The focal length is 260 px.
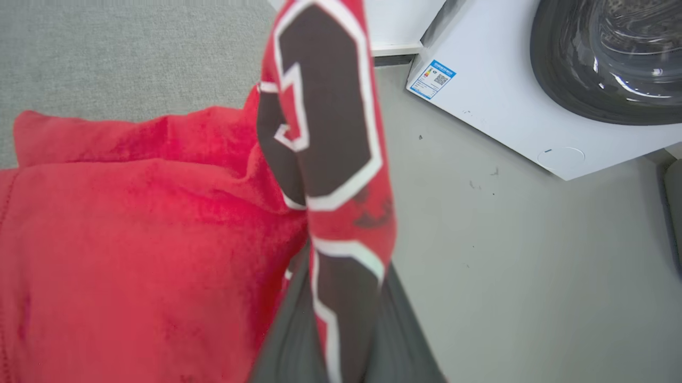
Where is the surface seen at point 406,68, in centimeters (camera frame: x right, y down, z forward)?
(19.9, -36.2, 77.8)

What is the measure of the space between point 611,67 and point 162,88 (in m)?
0.761

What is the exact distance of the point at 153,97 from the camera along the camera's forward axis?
0.167m

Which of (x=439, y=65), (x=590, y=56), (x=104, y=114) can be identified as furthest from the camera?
(x=439, y=65)

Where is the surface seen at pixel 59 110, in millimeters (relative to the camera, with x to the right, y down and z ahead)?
(-163, -46, 143)

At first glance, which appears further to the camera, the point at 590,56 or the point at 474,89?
the point at 474,89

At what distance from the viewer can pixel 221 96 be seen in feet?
0.614

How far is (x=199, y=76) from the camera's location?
187mm

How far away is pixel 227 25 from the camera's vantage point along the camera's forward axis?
0.222 m

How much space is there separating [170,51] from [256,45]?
2.69 inches

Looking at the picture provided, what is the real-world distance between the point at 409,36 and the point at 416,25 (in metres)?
0.034

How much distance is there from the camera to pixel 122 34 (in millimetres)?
178

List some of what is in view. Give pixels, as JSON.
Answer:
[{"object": "garment", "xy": [134, 240]}, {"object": "white washing machine", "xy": [533, 107]}, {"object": "pale floor", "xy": [506, 266]}]

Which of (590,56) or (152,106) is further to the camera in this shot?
(590,56)

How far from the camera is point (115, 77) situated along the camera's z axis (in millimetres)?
163

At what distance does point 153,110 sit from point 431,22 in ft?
2.526

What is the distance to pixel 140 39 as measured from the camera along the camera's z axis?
0.181m

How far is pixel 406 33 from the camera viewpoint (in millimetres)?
695
